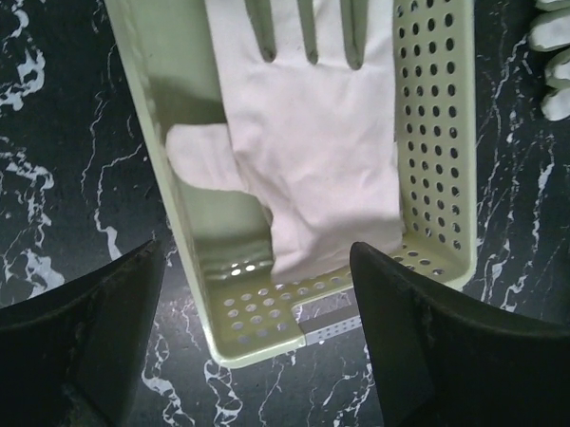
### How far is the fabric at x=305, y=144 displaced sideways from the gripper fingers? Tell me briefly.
Roughly 3.6 cm to the right.

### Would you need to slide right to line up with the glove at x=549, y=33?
yes

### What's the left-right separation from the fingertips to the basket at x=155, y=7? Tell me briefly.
Roughly 7.2 cm to the left for the basket at x=155, y=7.

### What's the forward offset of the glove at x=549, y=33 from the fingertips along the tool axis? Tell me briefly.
That'd be 24.5 cm.

